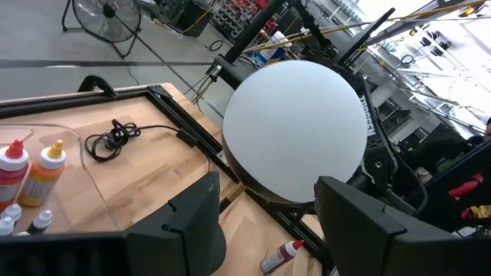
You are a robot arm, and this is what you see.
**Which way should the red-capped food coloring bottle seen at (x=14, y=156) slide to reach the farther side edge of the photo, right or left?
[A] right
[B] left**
[A] right

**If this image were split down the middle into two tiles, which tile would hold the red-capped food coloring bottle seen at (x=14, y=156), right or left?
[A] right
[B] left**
[B] left

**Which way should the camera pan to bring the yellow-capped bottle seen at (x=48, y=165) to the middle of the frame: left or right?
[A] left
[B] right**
[A] left

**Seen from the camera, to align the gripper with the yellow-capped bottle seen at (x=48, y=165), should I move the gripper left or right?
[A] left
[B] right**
[A] left

